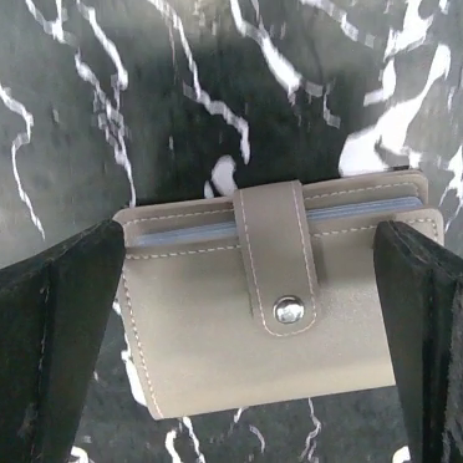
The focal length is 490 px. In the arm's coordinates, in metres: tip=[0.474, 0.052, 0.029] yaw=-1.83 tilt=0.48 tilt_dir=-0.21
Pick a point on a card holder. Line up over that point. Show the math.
Card holder: pixel (250, 299)
Spot straight below the gripper: (248, 229)
Offset right in the image ≈ 0.001 m
Offset up in the image ≈ -0.019 m
Image right, in the arm's axes = (cos(yaw), sin(yaw)) = (cos(-1.83), sin(-1.83)) = (-0.256, -0.967)
Image up, in the arm's axes = (-sin(yaw), cos(yaw)) = (0.967, -0.256)
Move = offset right · image right + offset up · image up = 0.001 · (-0.256, -0.967) + (-0.019) · (0.967, -0.256) = (-0.019, 0.004) m
Target = tip + move = (0.474, 0.052) + (-0.019, 0.004) = (0.455, 0.056) m
Distance to move = √((-0.019)² + 0.004²) = 0.019 m
Lined up before moving (within 0.02 m)? 0.019 < 0.02, so yes
